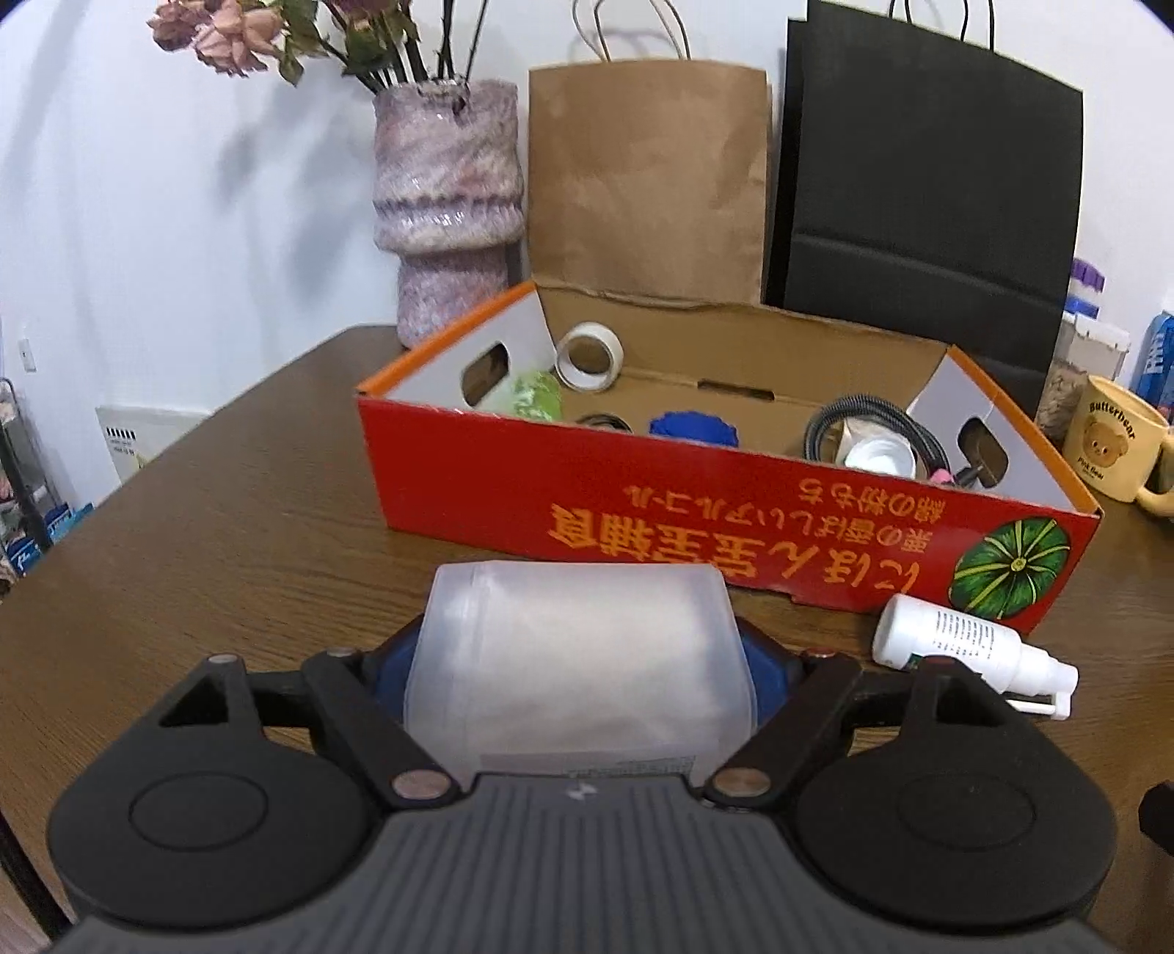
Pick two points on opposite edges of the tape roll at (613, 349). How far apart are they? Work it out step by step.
Real span ≈ 5.1 cm
Edge pixels: (585, 392), (593, 322)
Span in pixels = √((593 − 585)² + (392 − 322)²) = 70 px
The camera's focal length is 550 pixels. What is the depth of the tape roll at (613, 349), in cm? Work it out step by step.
Distance from the camera = focal length × real span ÷ span in pixels = 550 × 5.1 ÷ 70 = 40.1 cm
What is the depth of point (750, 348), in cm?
38.5
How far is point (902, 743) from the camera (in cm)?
6.1
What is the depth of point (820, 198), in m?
0.33
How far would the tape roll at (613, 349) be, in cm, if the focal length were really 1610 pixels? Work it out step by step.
Distance from the camera = focal length × real span ÷ span in pixels = 1610 × 5.1 ÷ 70 = 117.3 cm
